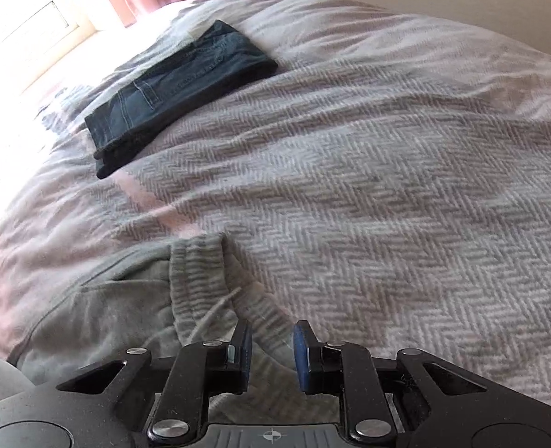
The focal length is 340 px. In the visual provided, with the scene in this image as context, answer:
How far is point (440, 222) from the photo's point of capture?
0.820 feet

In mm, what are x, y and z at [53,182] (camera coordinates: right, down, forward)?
(-408, -83, 540)

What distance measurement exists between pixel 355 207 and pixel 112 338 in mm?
244

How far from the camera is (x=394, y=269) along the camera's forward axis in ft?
0.81

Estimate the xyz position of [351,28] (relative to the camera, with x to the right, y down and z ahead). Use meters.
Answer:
(0.120, -0.312, 0.477)

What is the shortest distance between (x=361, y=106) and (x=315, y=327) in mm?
236

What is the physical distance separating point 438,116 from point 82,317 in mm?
405

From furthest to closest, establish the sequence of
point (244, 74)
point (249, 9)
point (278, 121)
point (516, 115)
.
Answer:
1. point (249, 9)
2. point (244, 74)
3. point (278, 121)
4. point (516, 115)

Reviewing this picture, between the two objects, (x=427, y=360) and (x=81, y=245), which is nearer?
(x=427, y=360)

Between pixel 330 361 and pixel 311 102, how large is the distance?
13.93 inches

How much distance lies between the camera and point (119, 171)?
0.46 metres

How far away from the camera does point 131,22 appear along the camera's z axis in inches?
59.82

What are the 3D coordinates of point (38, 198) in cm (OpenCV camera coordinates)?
(-43.6, -5.4, 52.8)

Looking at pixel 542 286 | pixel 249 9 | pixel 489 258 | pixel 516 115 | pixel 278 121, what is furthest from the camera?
pixel 249 9

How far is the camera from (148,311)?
0.28 metres

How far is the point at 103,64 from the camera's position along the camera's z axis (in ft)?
2.78

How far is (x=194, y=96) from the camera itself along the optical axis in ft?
1.56

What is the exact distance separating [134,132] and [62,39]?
2.38 metres

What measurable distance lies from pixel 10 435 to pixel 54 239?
1.555ft

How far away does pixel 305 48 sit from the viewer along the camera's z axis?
47.8 centimetres

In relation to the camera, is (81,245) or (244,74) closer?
(81,245)

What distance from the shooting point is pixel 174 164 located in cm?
41.2

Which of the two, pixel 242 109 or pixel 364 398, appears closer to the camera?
pixel 364 398
